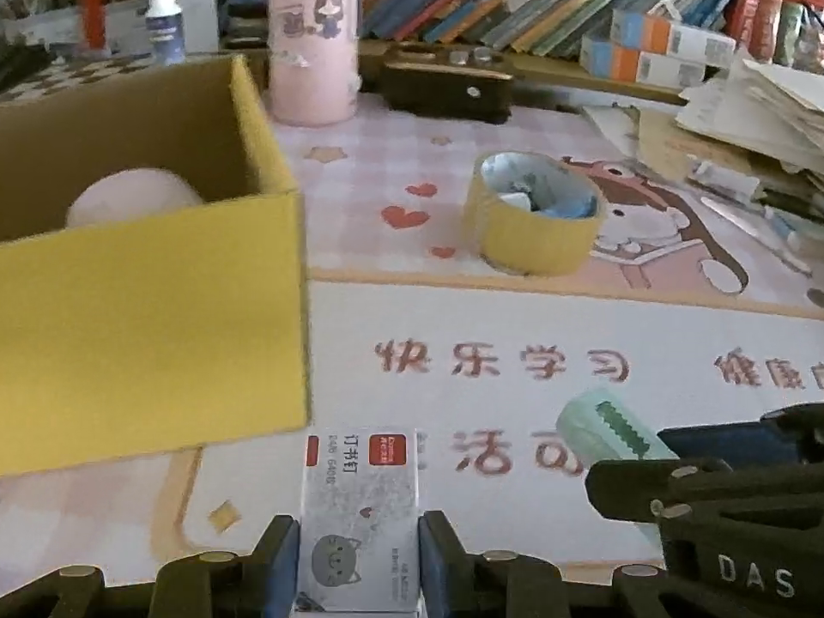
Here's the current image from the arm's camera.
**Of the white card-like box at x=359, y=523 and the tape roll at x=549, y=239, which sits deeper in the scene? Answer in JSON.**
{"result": "tape roll"}

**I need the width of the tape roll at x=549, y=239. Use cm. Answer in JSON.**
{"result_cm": 9}

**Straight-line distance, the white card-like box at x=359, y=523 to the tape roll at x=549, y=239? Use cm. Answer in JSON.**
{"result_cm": 28}

